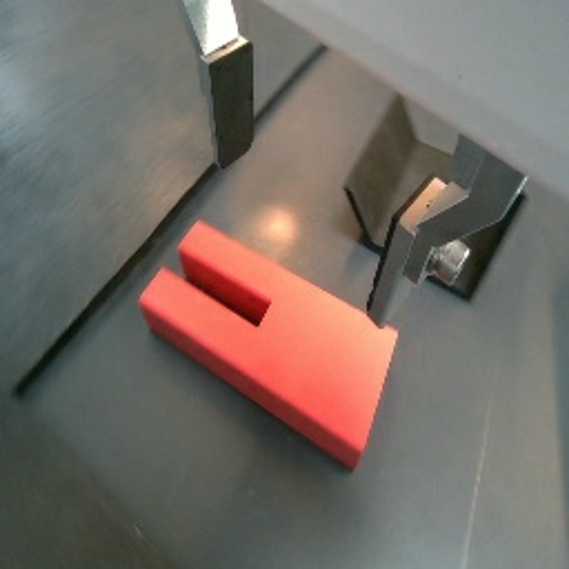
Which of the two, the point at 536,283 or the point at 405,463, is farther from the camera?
the point at 536,283

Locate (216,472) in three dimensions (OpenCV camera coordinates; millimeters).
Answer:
(-34, 78, 193)

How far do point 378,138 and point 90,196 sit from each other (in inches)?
8.80

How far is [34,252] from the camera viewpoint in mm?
219

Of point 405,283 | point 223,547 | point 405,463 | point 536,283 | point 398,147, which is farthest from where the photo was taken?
point 398,147

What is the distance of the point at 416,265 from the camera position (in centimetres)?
10.3

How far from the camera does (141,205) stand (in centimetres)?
26.4

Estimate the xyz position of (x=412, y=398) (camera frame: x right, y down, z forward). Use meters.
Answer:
(0.083, 0.052, 0.215)

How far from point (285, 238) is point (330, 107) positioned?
0.510 ft

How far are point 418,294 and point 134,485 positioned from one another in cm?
20.8

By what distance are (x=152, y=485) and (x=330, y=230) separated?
0.187 metres

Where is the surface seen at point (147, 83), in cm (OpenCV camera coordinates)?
(-10.5, -12.3, 27.9)

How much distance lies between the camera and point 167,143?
0.932 ft

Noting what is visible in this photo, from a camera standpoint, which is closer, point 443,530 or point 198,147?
point 443,530

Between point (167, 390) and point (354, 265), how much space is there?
0.149 m

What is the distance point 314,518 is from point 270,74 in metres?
0.318

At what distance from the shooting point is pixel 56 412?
20.9 cm

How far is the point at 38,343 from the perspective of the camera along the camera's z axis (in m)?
0.215

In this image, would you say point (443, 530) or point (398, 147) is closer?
point (443, 530)

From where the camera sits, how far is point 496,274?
263 mm

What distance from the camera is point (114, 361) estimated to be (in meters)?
0.226

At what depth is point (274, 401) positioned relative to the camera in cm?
19.6

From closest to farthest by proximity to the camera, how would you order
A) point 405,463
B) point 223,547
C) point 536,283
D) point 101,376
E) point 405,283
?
1. point 405,283
2. point 223,547
3. point 405,463
4. point 101,376
5. point 536,283
